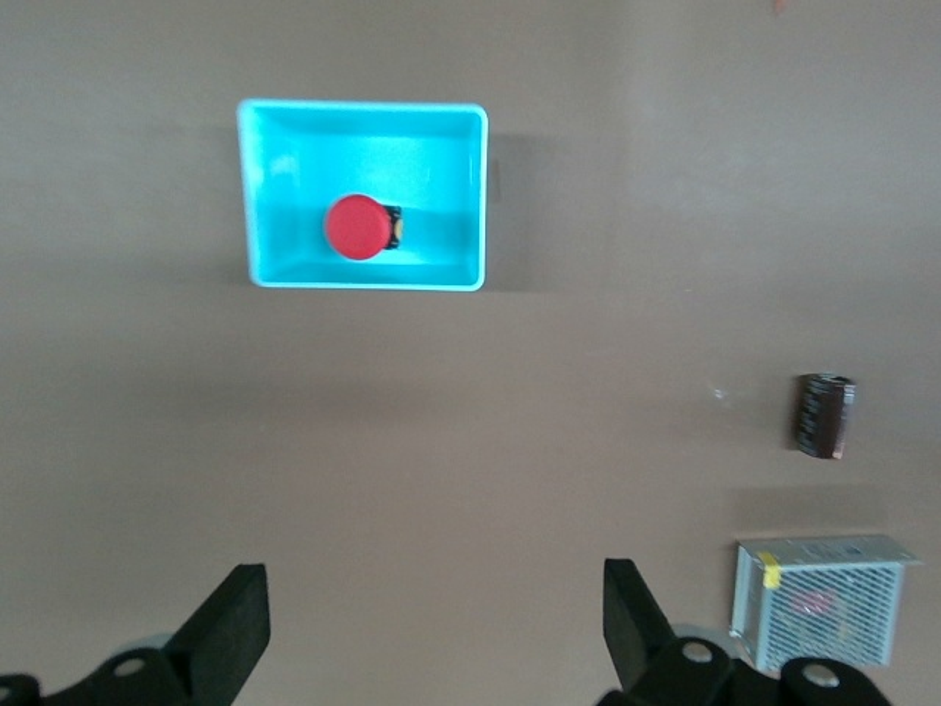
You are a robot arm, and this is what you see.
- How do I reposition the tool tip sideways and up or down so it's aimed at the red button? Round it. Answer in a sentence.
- Relative to where the gripper currently aims, the red button lies 6 cm left and 13 cm up.
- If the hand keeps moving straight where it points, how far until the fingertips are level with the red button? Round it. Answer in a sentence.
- The along-axis distance from the fingertips to the red button works out to 20 cm.
